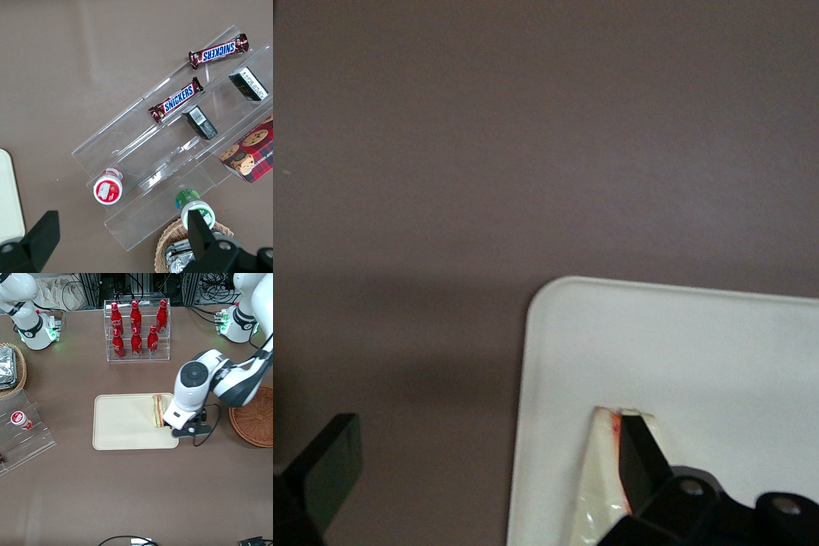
Measure the sideways offset of the sandwich at (x=603, y=478) from the jaws. No need to be exact.

Roughly 0.07 meters to the right for the sandwich at (x=603, y=478).

Quick check: fingertips to the sandwich at (x=603, y=478), along the approach axis, how far? No need to be exact.

0.15 meters forward.

Which way is the tray at (x=728, y=365) from the gripper, left or right?

That's right.

Looking down the gripper's axis, how far ahead of the tips is the tray at (x=728, y=365)? No need to be exact.

0.16 meters ahead.

